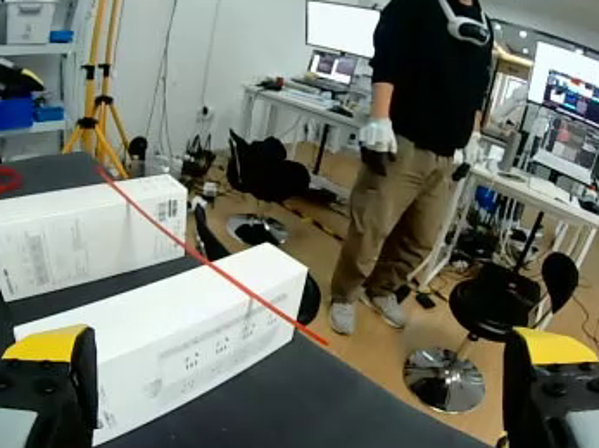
(1) depth check: the spot at pixel (340, 421) vs the spot at pixel (128, 331), which is farther
Answer in a sentence.
Solution: Ranking the spot at pixel (340, 421) and the spot at pixel (128, 331) by depth, the farther comes out as the spot at pixel (340, 421).
(2) For this image, determine the depth of the spot at pixel (299, 68). Answer in a sentence.
Solution: Measured from the camera, the spot at pixel (299, 68) is 360.7 centimetres away.
(3) Find the depth of the spot at pixel (218, 64). Answer in a sentence.
Solution: Along the camera's viewing axis, the spot at pixel (218, 64) is 285.4 centimetres out.
(4) Depth reading at the spot at pixel (144, 292)? Tell me briefly.
Solution: The depth of the spot at pixel (144, 292) is 28.8 centimetres.
(5) How far is the spot at pixel (470, 47) from me, looking through this camera? Tell me briefly.
Solution: The depth of the spot at pixel (470, 47) is 102.5 centimetres.
(6) The spot at pixel (506, 173) — depth? Answer in a sentence.
Solution: The spot at pixel (506, 173) has a depth from the camera of 161.6 centimetres.
